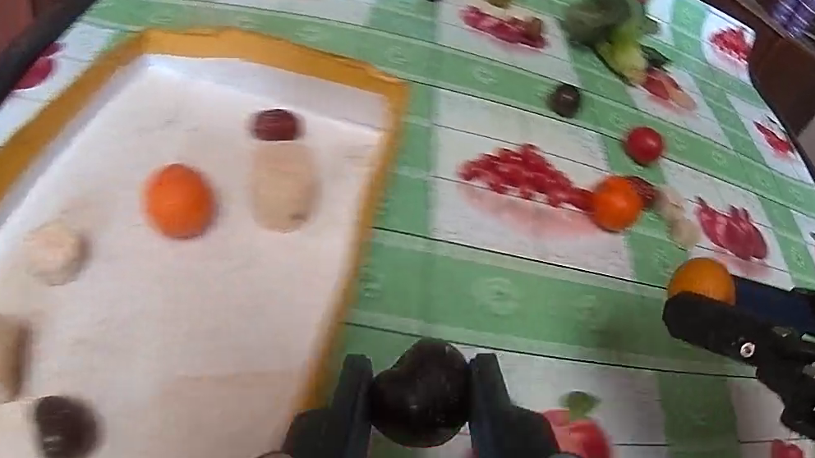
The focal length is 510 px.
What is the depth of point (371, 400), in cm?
10.7
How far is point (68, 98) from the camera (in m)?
0.227
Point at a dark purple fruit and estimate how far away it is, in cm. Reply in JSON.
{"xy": [421, 395], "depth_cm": 10.7}
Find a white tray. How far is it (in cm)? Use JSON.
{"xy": [227, 313], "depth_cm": 21.2}
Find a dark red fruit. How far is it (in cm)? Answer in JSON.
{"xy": [276, 125], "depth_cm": 27.6}
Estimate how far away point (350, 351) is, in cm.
21.9
